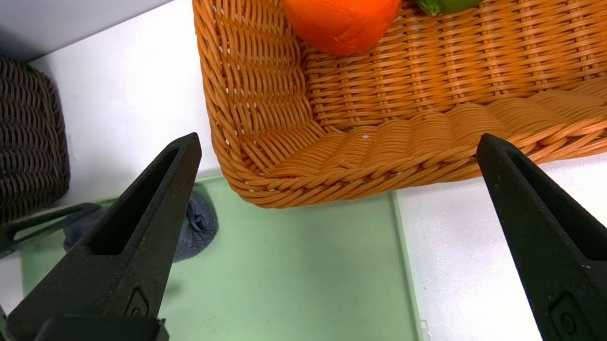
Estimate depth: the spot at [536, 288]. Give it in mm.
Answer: approximately 85 mm
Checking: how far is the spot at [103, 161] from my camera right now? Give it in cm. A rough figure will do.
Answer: approximately 35 cm
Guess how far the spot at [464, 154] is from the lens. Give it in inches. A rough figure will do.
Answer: approximately 6 in
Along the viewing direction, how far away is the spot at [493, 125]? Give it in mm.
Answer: approximately 181 mm
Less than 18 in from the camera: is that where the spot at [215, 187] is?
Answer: yes
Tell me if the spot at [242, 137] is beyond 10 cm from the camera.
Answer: yes
